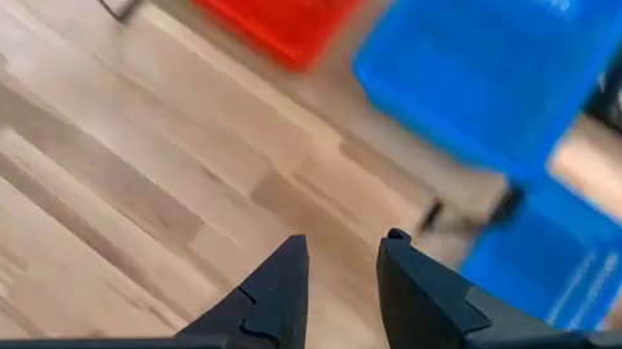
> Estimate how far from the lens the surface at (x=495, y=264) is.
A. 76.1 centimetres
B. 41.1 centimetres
B
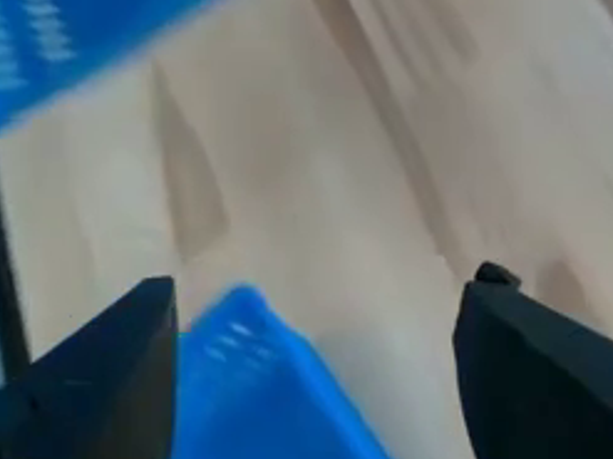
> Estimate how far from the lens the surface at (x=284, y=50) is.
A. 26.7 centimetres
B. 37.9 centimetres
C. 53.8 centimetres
B
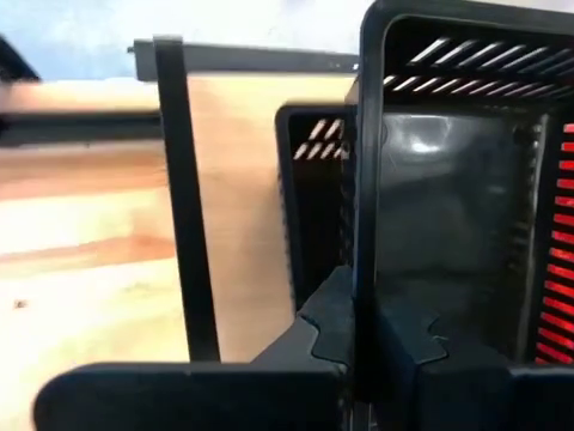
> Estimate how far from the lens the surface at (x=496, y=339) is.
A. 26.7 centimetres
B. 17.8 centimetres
B
